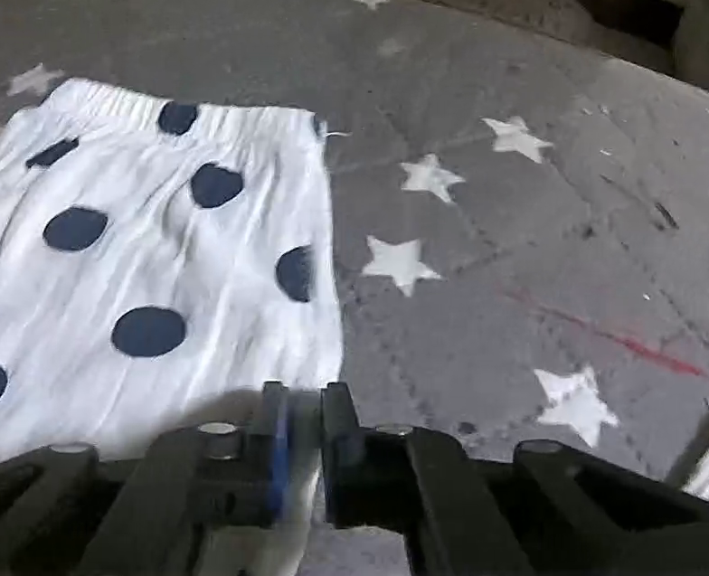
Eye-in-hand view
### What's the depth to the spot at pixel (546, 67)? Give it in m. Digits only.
0.317

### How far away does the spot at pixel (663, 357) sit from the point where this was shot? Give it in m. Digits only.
0.208

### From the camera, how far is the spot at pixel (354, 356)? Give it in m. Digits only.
0.194

